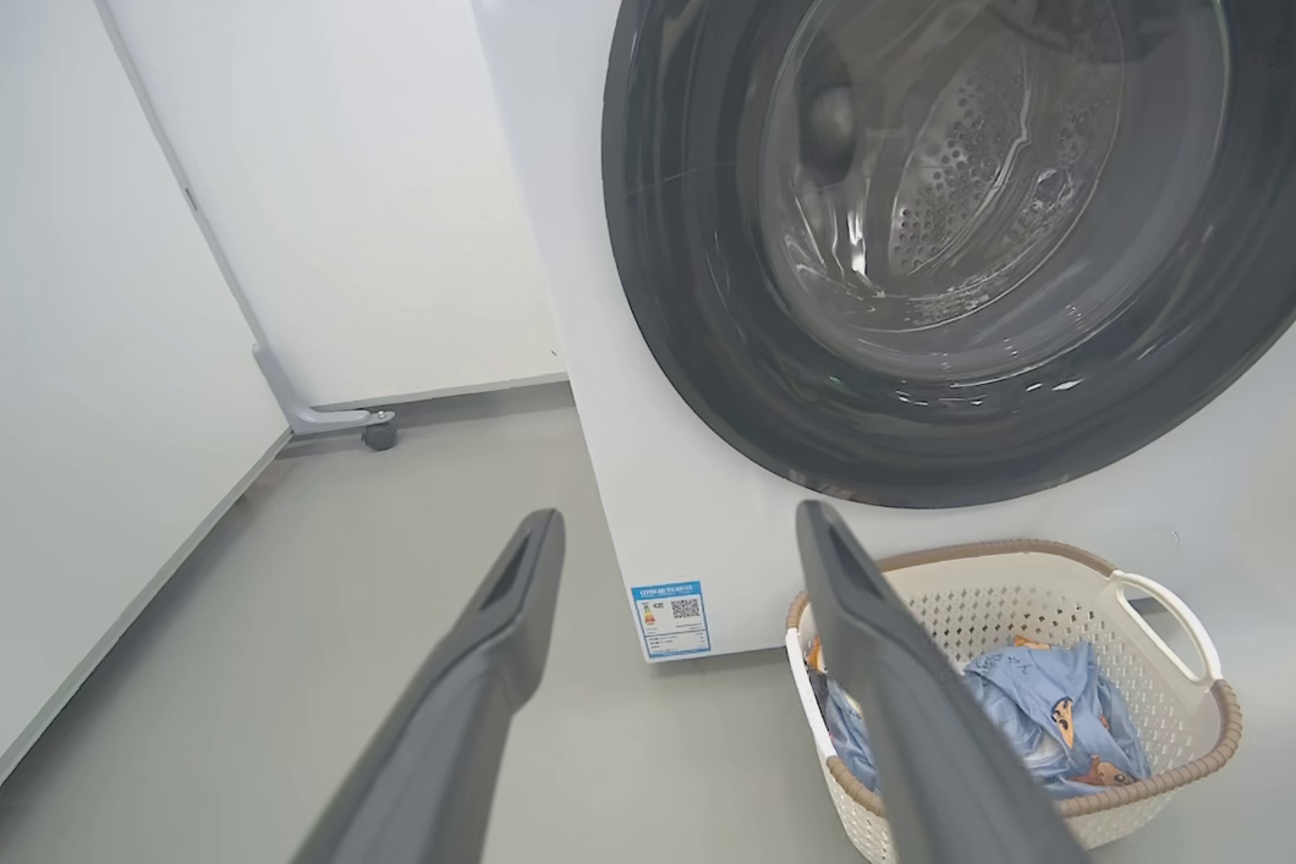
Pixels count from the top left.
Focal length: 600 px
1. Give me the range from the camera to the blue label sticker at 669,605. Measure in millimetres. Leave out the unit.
572
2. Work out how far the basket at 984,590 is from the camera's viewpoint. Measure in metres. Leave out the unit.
0.546
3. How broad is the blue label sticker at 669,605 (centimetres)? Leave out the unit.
6.5
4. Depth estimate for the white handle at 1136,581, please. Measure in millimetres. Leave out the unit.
461
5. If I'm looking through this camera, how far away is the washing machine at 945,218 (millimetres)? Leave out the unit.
436
